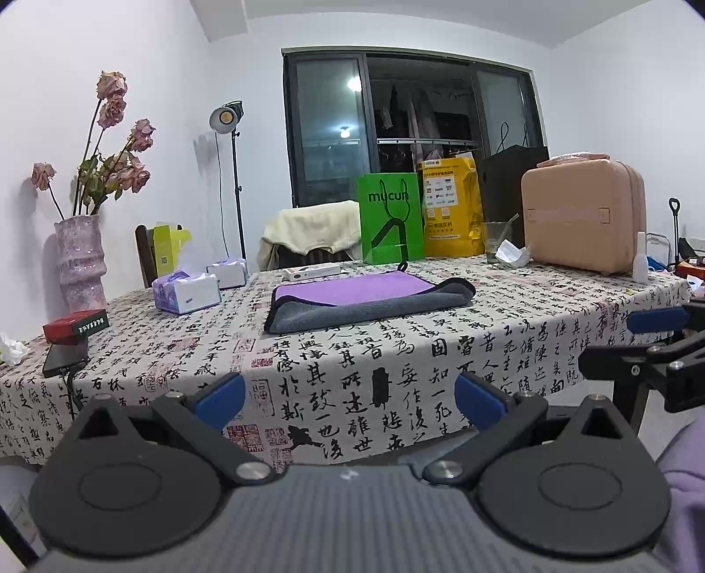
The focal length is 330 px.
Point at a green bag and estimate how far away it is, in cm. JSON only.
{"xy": [390, 217], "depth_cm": 94.8}
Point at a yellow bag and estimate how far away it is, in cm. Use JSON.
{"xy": [449, 214], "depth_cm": 95.7}
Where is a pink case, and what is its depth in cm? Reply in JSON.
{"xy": [581, 217], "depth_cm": 55.3}
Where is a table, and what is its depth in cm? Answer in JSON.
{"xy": [506, 339], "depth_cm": 34.6}
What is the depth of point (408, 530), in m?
0.043
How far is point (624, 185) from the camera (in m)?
0.451
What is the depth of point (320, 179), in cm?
239.6
